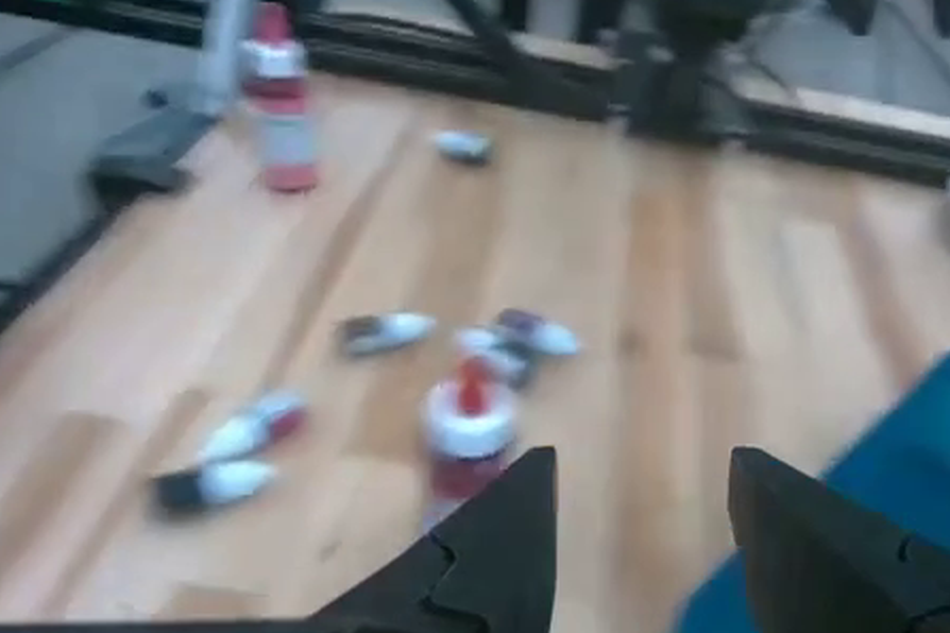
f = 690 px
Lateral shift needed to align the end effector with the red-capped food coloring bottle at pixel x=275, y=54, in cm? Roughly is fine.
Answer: Left 20 centimeters.
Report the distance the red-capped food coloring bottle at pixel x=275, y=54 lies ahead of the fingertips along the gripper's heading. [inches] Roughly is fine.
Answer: Around 14 inches.
